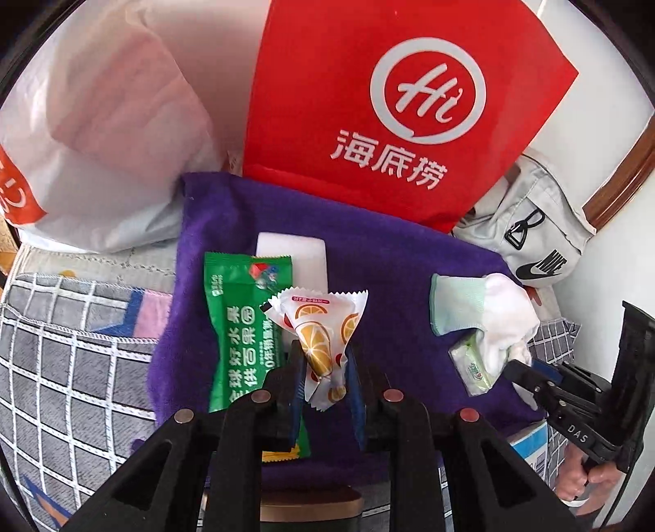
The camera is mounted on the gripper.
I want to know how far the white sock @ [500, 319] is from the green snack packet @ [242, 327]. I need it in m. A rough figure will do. 0.21 metres
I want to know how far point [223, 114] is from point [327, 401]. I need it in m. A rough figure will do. 0.21 metres
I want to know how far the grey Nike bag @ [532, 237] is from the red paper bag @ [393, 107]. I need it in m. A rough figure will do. 0.25 metres
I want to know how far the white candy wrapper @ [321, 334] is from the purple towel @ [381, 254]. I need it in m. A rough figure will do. 0.14 metres
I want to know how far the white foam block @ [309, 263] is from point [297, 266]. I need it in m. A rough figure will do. 0.01 metres
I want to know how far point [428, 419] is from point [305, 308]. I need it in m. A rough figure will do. 0.07 metres
